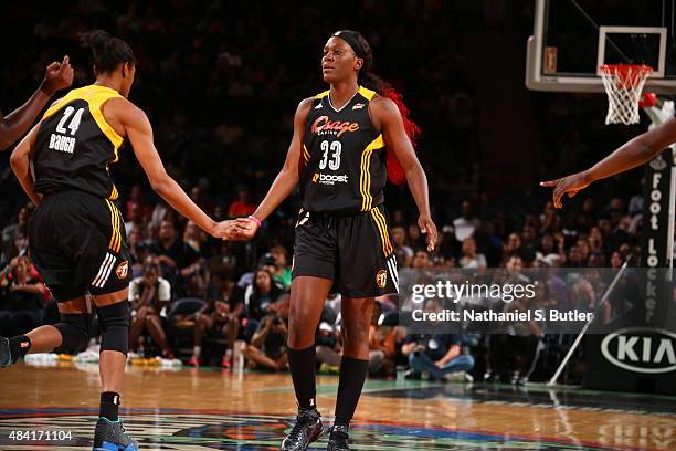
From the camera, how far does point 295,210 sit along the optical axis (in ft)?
58.7

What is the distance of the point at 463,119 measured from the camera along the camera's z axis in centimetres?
2070

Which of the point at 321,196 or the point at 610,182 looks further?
the point at 610,182

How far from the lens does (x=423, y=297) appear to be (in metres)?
13.7

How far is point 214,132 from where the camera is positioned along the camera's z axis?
20.0 metres

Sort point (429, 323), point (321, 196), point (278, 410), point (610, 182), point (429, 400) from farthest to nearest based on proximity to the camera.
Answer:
point (610, 182) → point (429, 323) → point (429, 400) → point (278, 410) → point (321, 196)

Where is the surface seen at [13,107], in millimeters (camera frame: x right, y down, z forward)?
(-5933, -2153, 19922)

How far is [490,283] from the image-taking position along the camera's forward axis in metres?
13.1

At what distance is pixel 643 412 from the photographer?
10289 mm

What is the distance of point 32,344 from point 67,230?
0.73 metres

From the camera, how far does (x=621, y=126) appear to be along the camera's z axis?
1975 centimetres

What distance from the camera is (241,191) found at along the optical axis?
682 inches

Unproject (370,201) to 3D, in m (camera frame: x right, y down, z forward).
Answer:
(0.19, -0.14, 6.41)

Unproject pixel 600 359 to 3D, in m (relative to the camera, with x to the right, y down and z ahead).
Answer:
(3.07, 1.57, 12.73)

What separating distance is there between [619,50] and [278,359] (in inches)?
227

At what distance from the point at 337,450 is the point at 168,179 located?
1814mm

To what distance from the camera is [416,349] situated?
13.9m

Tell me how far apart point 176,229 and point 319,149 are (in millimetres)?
10368

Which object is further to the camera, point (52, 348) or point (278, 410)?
point (278, 410)

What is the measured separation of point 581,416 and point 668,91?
3830 millimetres

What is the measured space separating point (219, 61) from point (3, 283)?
7289 millimetres

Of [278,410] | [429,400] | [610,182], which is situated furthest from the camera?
[610,182]

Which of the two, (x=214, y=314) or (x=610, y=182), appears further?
(x=610, y=182)
